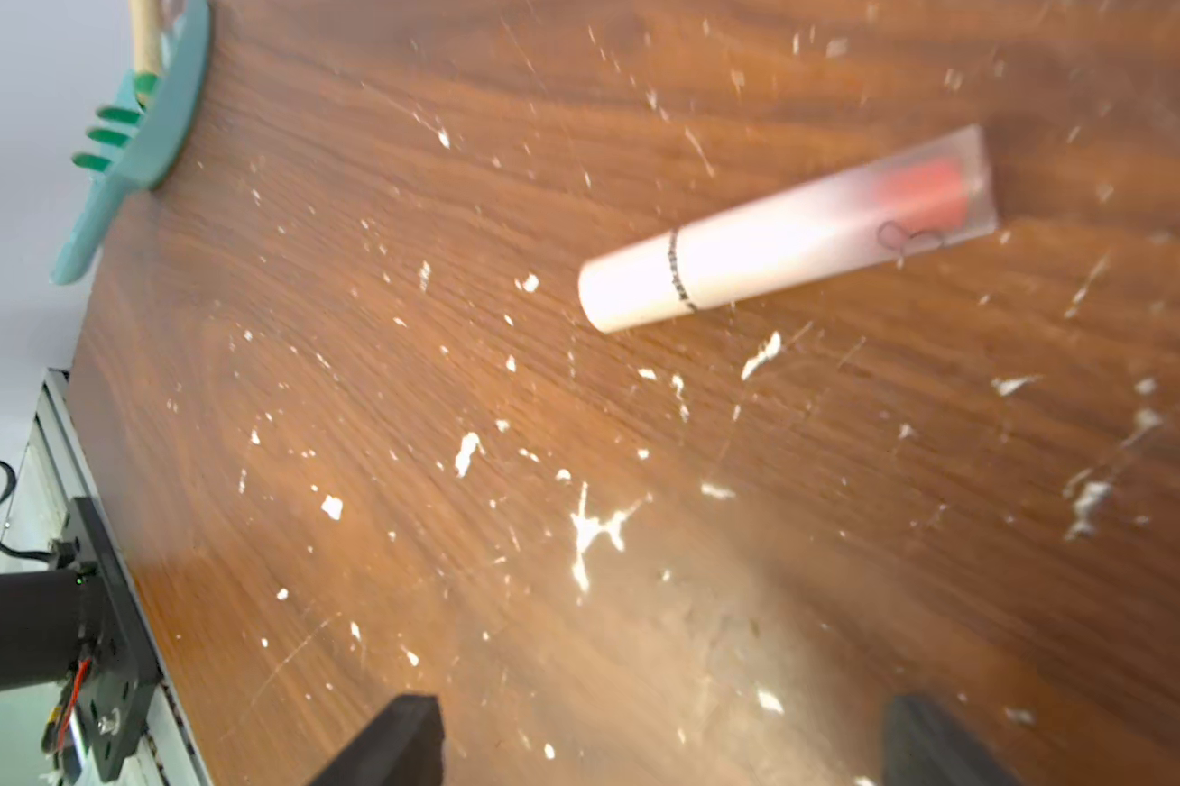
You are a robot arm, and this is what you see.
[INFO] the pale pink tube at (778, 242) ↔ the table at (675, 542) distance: 2.8 inches
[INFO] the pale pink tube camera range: 5.1 inches
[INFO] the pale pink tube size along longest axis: 3.7 inches
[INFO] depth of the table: 6.0 inches
